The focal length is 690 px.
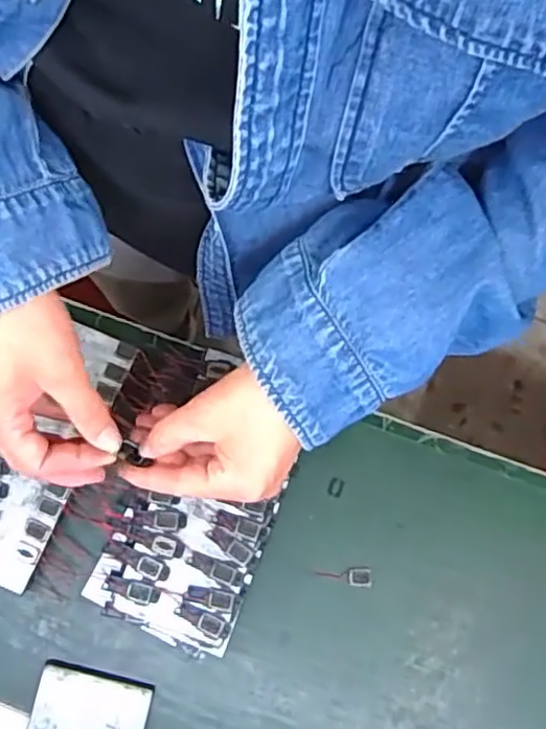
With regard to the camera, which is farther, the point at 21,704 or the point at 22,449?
the point at 21,704

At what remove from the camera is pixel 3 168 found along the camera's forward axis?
0.351m

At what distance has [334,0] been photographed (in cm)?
22.0

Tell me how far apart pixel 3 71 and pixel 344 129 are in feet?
0.608

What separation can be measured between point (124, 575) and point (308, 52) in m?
0.368

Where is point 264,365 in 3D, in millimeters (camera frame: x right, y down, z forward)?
(-6, 1, 375)

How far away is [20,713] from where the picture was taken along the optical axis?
467 mm

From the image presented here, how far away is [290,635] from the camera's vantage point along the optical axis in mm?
504

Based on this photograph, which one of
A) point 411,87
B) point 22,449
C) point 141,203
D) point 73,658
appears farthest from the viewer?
point 73,658

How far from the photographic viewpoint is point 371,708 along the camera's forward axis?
50.2cm

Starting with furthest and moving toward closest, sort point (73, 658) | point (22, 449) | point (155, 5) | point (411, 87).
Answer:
point (73, 658)
point (22, 449)
point (155, 5)
point (411, 87)

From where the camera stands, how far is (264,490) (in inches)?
15.11

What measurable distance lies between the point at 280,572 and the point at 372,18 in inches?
15.64

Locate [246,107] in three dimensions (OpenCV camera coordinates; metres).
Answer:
(-0.010, -0.085, 0.230)

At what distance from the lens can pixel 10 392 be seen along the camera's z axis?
1.171ft

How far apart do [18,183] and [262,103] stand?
7.15 inches

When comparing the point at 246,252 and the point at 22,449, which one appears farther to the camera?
the point at 246,252

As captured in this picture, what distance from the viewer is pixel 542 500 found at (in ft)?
1.819

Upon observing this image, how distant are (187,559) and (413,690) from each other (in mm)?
195

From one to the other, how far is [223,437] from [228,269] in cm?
12.1

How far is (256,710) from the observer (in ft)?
1.611

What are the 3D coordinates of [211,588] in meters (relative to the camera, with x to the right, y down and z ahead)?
(-0.044, 0.156, 0.473)

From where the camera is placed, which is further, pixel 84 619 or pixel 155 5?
pixel 84 619
